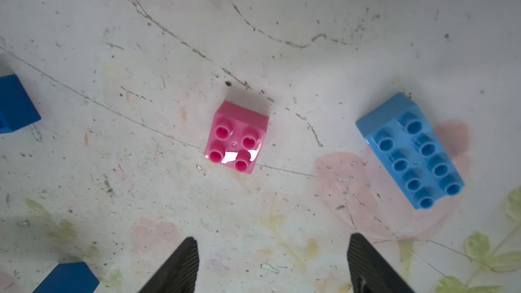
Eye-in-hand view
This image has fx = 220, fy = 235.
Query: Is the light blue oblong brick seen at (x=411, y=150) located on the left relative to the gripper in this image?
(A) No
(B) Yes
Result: A
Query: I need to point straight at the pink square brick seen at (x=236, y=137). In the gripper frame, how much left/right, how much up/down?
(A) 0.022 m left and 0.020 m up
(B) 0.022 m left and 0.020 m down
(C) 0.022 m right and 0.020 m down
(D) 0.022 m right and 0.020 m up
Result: A
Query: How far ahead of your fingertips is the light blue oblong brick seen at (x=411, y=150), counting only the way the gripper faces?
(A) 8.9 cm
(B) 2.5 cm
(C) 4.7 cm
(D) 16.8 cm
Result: C
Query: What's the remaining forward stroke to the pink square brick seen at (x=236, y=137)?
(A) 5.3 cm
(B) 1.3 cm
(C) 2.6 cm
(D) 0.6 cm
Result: A
